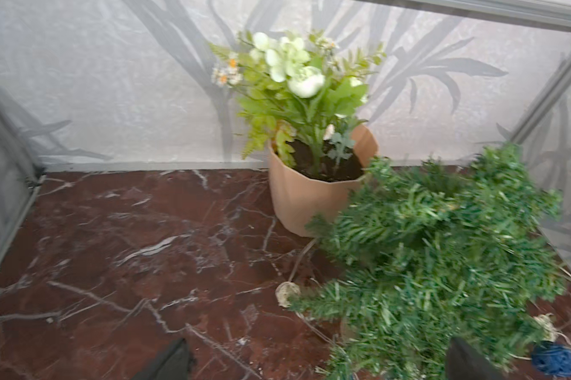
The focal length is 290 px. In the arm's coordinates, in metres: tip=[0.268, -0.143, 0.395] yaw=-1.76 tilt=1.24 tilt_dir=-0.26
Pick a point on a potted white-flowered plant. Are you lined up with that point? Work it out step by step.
Potted white-flowered plant: at (299, 87)
Going straight down, the gripper lands: below the image
Error right in the image ≈ -0.006 m
Error up in the image ≈ 0.319 m
Image right, in the arm's axes = (cos(yaw), sin(yaw)) = (cos(-1.76), sin(-1.76)) = (-0.188, -0.982)
Image up, in the arm's axes = (-sin(yaw), cos(yaw)) = (0.982, -0.188)
Move = error right * image right + error up * image up = -0.006 * (-0.188, -0.982) + 0.319 * (0.982, -0.188) = (0.314, -0.054) m
New position = tip + move = (0.268, -0.143) + (0.314, -0.054) = (0.582, -0.197) m
Length of the move = sqrt(0.314^2 + (-0.054)^2) = 0.319 m
Lined up (within 0.02 m)? 0.319 >= 0.02, so no
